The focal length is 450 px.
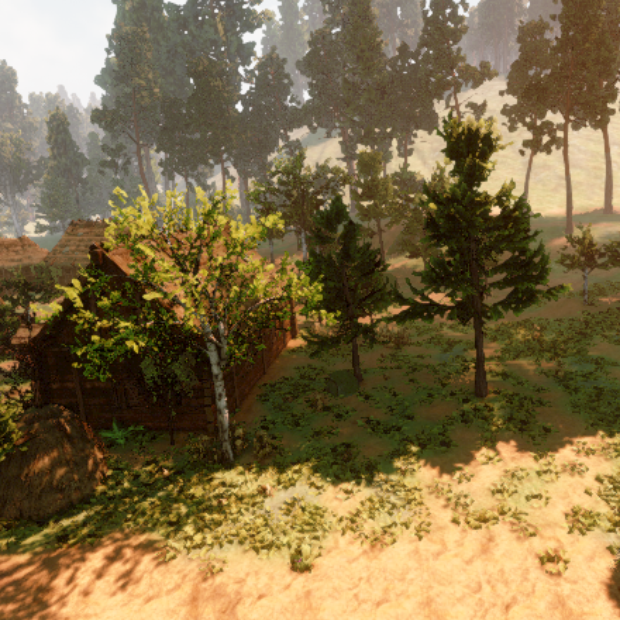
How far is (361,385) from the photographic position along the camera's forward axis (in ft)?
71.7

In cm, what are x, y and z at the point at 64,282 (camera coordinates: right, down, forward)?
(-2881, -364, 5678)

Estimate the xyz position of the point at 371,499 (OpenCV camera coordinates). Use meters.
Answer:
(2.04, 5.94, 14.85)

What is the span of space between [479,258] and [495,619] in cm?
1193

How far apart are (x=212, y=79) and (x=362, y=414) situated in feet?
223

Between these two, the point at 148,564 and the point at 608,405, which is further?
the point at 608,405

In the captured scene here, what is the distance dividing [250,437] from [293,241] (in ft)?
177

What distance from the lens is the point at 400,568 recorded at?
12335 mm

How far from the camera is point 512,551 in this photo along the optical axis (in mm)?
12100

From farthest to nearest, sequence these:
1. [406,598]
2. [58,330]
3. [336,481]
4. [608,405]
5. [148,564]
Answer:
[58,330] > [608,405] > [336,481] > [148,564] > [406,598]

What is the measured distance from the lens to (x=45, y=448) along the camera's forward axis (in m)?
16.3

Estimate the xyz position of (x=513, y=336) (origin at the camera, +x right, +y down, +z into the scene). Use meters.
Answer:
(12.64, 1.54, 26.94)

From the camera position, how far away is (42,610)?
13.2m

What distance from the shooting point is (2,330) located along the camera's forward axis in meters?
32.2

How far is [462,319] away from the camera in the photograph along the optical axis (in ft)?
62.0

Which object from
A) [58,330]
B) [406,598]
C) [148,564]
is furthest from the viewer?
[58,330]

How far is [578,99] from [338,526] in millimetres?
47129

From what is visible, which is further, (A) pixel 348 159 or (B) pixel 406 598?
(A) pixel 348 159

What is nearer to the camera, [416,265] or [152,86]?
[416,265]

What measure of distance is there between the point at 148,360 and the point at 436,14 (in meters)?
59.8

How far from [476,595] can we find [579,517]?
3.86 metres

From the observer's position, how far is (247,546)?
13.9 metres

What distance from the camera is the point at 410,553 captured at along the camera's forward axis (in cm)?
1275
